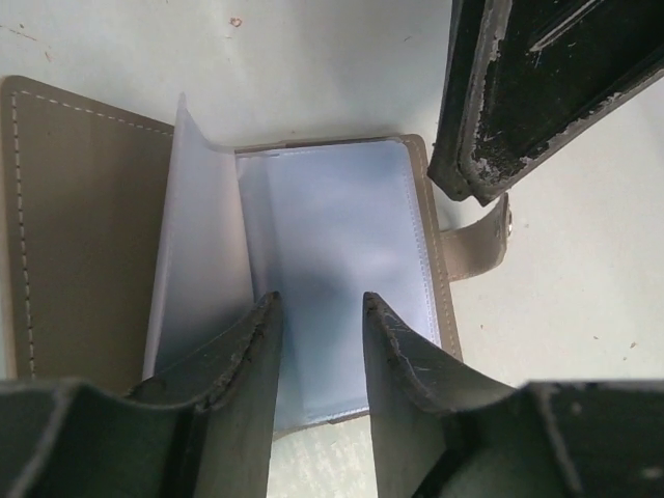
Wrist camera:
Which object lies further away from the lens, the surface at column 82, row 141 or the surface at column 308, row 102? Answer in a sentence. Between the surface at column 82, row 141 and the surface at column 308, row 102, the object deeper in the scene is the surface at column 308, row 102.
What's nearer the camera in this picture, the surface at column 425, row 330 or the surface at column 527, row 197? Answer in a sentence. Comparing the surface at column 425, row 330 with the surface at column 527, row 197, the nearer to the camera is the surface at column 425, row 330.
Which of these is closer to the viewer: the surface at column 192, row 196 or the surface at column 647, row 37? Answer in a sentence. From the camera's viewpoint, the closer of the surface at column 192, row 196 and the surface at column 647, row 37 is the surface at column 647, row 37.
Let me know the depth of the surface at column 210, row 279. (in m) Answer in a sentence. In camera coordinates, the surface at column 210, row 279 has a depth of 0.140 m.
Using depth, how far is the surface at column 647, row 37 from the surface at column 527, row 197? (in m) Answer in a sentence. The vector from the surface at column 647, row 37 to the surface at column 527, row 197 has a length of 0.108 m.
